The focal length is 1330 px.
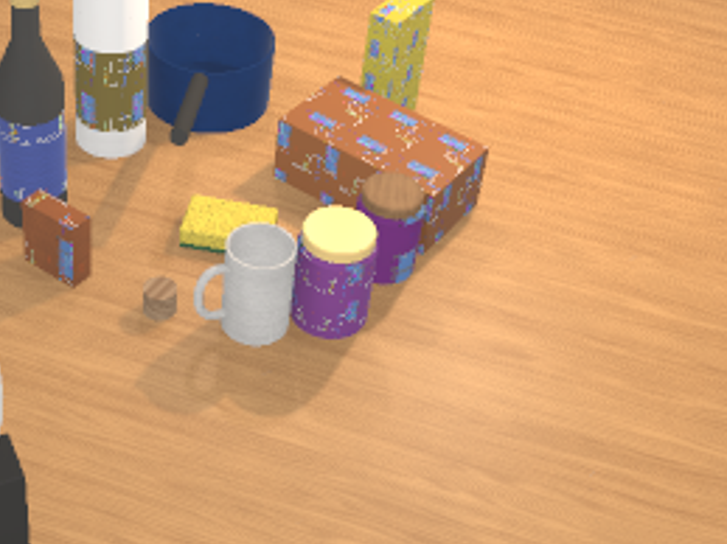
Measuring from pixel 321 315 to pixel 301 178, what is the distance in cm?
26.1

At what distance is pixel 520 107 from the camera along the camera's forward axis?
1.838 m

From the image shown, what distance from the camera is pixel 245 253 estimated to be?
144.0 centimetres

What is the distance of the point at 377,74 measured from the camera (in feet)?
5.538

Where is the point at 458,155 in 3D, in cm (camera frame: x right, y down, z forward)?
(11.4, -13.9, 158.6)

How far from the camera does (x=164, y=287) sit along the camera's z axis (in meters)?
1.444

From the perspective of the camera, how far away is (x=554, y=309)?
153.8 cm

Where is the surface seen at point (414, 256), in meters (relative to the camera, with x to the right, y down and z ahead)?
(0.058, -0.018, 1.525)

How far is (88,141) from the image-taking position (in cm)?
164.0

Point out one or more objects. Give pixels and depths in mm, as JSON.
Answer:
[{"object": "sponge", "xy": [217, 222], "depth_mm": 1539}, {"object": "jar", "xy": [332, 273], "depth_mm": 1387}, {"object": "box", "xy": [377, 144], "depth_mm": 1584}]

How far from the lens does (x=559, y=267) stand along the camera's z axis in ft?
5.232

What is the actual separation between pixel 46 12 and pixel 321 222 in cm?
70.3

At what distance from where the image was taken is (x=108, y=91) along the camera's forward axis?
1582 mm
